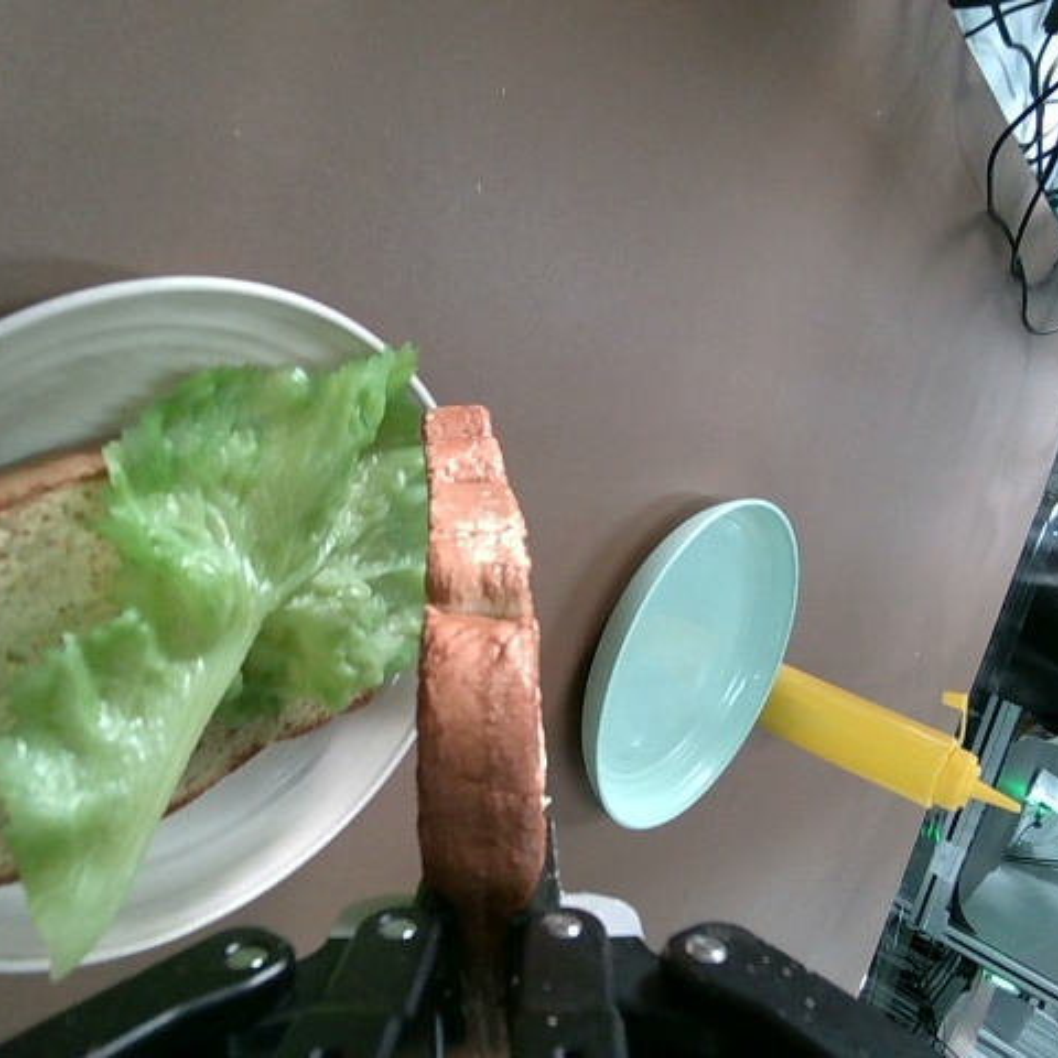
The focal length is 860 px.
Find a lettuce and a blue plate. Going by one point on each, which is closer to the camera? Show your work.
Lettuce: pixel (265, 497), depth ≈ 22.6 cm
Blue plate: pixel (691, 649), depth ≈ 50.2 cm
Compare the depths: 22.6 < 50.2
Closer: lettuce
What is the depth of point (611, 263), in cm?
35.5
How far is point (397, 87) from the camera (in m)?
0.257
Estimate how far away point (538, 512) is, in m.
0.368
